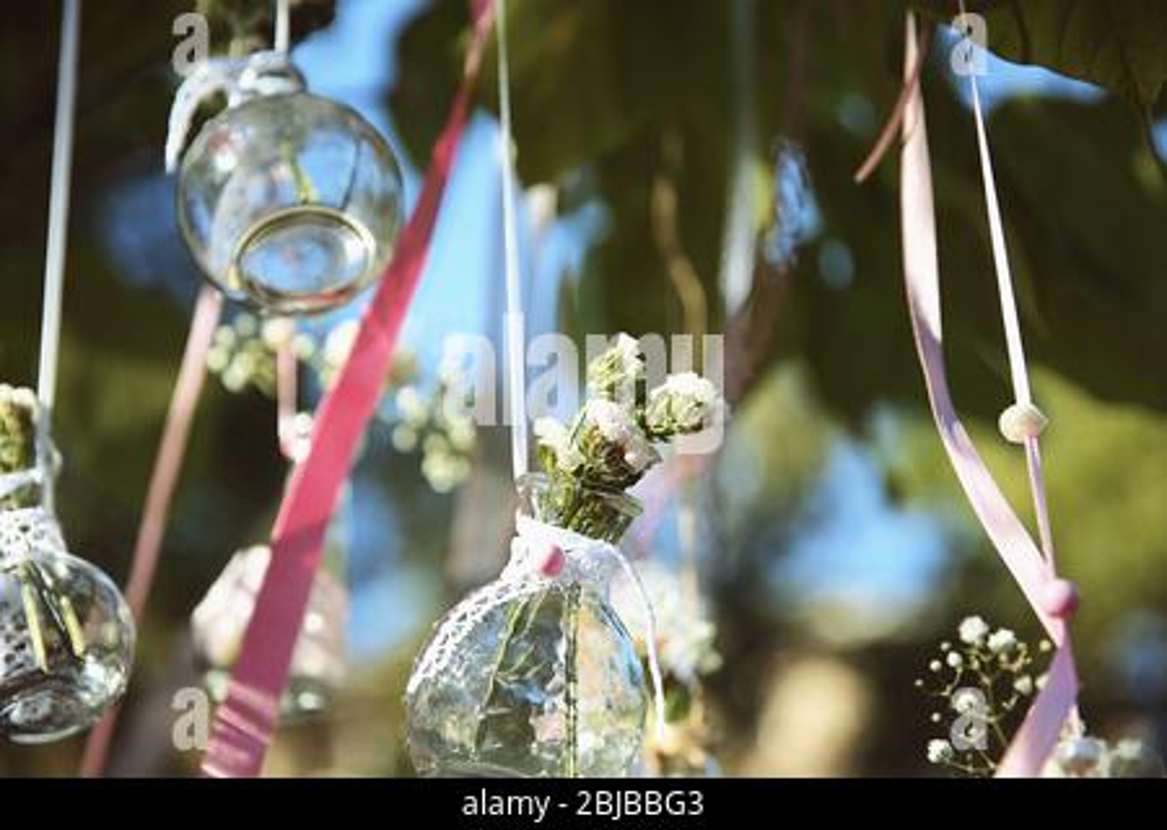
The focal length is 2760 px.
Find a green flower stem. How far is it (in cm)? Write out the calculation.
Location: (571, 680)
Endpoints: (571, 776), (574, 584)
Span in the image = sqrt((574 - 571)^2 + (776 - 584)^2) = 192 px
Physical span: about 6.2 cm
Distance = focal length * physical span / span in the image = 2760 * 6.2 / 192 = 89.1 cm
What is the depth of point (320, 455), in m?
1.07
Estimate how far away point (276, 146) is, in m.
0.99
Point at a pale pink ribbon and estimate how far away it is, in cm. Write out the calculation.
Location: (958, 437)
Endpoints: (911, 16), (1041, 769)
Span in the image = sqrt((1041 - 911)^2 + (769 - 16)^2) = 764 px
Physical span: about 25.3 cm
Distance = focal length * physical span / span in the image = 2760 * 25.3 / 764 = 91.4 cm
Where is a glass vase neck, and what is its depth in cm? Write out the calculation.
Location: (577, 507)
Endpoints: (519, 491), (634, 520)
Span in the image = sqrt((634 - 519)^2 + (520 - 491)^2) = 119 px
Physical span: about 4.0 cm
Distance = focal length * physical span / span in the image = 2760 * 4.0 / 119 = 92.8 cm
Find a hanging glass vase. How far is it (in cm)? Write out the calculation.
Location: (538, 654)
Endpoints: (491, 776), (597, 491)
Span in the image = sqrt((597 - 491)^2 + (776 - 491)^2) = 304 px
Physical span: about 10.0 cm
Distance = focal length * physical span / span in the image = 2760 * 10.0 / 304 = 90.8 cm
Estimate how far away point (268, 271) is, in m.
0.99
